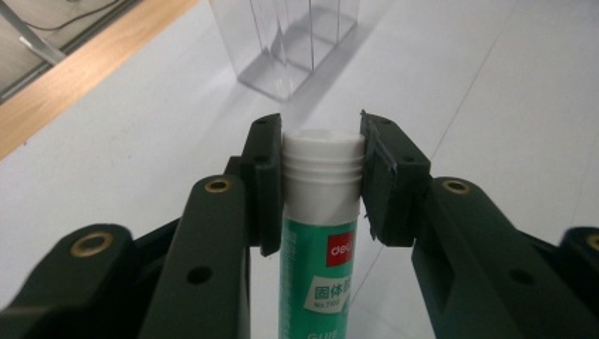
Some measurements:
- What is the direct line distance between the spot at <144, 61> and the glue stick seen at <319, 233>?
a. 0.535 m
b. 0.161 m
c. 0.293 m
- c. 0.293 m
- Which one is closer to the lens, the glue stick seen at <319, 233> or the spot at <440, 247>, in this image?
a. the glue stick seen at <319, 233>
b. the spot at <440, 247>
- b. the spot at <440, 247>
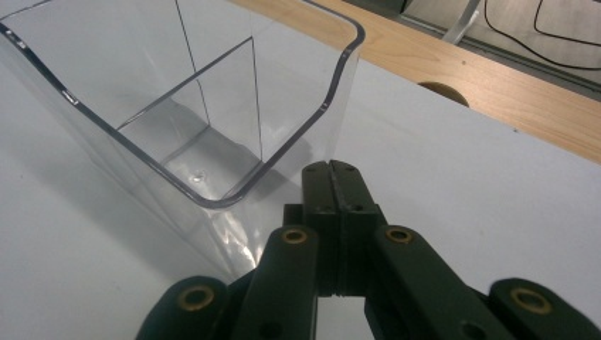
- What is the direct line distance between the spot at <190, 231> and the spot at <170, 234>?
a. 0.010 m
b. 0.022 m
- b. 0.022 m
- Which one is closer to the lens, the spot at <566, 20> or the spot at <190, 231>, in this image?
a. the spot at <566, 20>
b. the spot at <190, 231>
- b. the spot at <190, 231>
